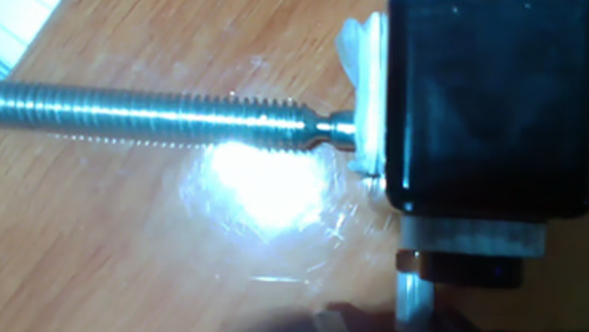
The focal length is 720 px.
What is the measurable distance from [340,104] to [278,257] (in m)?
0.055

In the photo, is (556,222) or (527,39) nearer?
(527,39)

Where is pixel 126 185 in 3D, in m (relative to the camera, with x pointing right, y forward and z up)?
(-0.057, 0.241, -0.007)

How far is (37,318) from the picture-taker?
0.789 ft

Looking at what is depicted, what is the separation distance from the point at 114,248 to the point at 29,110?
53 mm

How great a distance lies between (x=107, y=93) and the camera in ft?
0.724

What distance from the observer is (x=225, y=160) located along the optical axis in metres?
0.240

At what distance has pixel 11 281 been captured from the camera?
242 mm

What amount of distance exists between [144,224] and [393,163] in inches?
4.45

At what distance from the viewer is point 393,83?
0.156 metres

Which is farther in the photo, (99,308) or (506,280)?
(99,308)

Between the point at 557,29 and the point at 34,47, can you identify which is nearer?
the point at 557,29

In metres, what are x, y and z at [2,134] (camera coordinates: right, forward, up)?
(-0.100, 0.244, 0.011)

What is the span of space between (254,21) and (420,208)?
0.361 ft

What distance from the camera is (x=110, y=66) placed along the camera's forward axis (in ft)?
0.795

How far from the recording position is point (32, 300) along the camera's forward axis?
241 mm

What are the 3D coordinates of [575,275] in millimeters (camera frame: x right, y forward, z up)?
(88, 233, -34)

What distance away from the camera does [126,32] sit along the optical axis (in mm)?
243

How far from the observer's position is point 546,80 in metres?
0.150

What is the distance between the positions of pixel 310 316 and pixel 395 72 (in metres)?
0.108

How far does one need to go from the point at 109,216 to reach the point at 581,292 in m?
0.155
